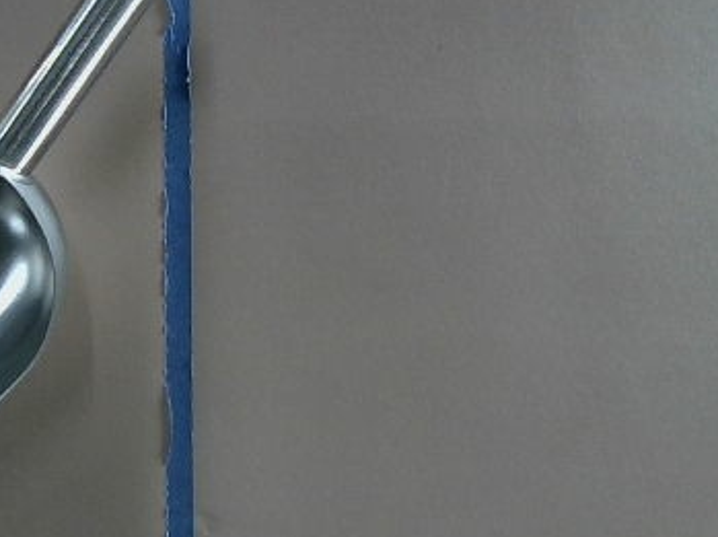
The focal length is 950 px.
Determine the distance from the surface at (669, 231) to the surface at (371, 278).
10.8cm.

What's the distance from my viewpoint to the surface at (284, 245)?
34.9cm.

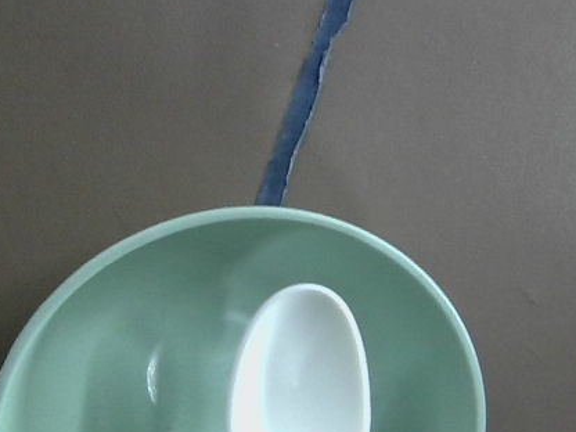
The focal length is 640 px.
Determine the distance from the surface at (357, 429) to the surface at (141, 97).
12.0cm.

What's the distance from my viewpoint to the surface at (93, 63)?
19.9cm.

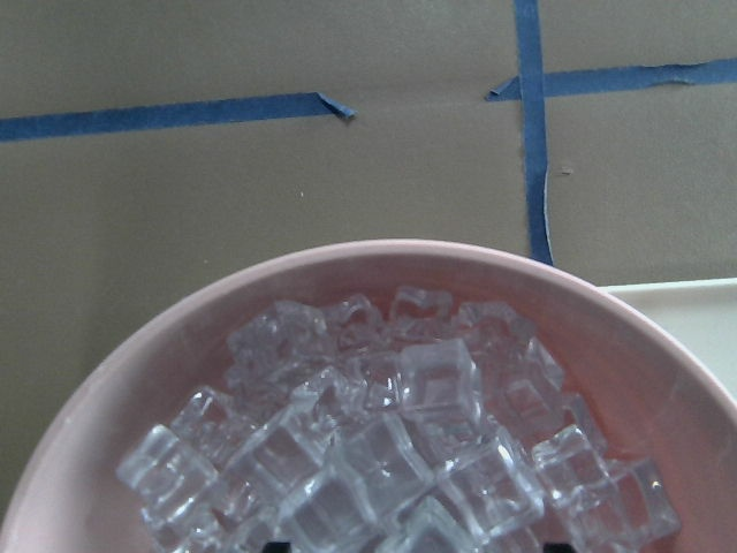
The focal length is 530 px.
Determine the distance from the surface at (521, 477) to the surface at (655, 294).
10.9cm.

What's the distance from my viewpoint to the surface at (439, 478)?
16.0cm.

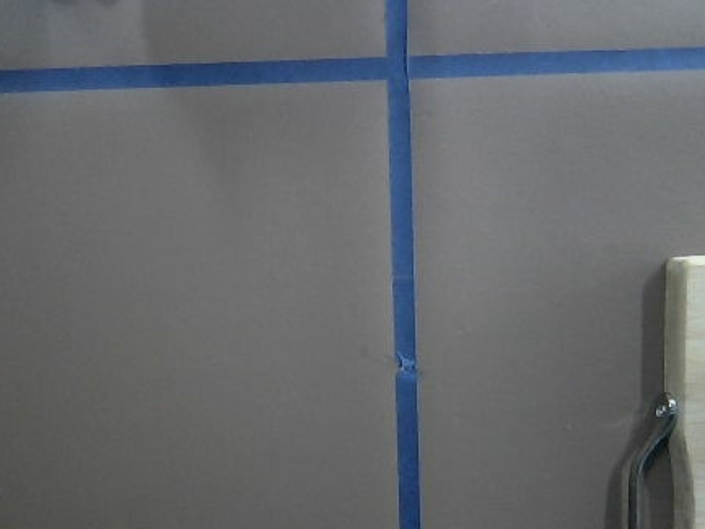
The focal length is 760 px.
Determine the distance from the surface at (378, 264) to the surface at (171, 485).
13.9cm.

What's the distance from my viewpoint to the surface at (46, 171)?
32.6cm.

